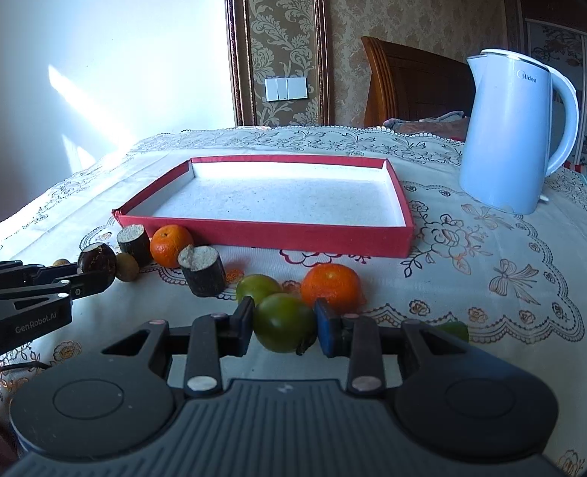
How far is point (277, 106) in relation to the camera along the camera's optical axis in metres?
0.998

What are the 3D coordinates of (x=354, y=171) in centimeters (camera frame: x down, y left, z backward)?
(-9.6, -8.8, -39.3)

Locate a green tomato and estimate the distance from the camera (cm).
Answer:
(283, 328), 12.3 cm

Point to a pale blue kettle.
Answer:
(519,136)

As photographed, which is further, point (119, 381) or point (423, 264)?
point (423, 264)

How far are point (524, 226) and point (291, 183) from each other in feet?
1.112

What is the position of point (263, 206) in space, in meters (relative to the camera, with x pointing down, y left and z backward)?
(-0.039, 0.036, -0.341)

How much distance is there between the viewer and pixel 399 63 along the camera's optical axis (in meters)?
1.096

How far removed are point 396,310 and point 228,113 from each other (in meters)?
0.973

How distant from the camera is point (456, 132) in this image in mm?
1088

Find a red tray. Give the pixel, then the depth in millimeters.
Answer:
[263, 237], 260 millimeters

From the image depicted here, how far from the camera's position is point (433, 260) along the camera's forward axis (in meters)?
0.244

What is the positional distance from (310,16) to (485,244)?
1076 millimetres

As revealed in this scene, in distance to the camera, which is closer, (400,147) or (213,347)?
(213,347)

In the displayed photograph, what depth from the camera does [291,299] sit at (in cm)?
13.2

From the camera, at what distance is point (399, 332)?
0.281 feet

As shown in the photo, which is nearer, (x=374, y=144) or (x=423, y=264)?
(x=423, y=264)

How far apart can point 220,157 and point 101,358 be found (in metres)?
0.403

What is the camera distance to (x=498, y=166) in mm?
308

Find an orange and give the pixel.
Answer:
(330, 284)

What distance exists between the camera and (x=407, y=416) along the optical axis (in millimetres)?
44
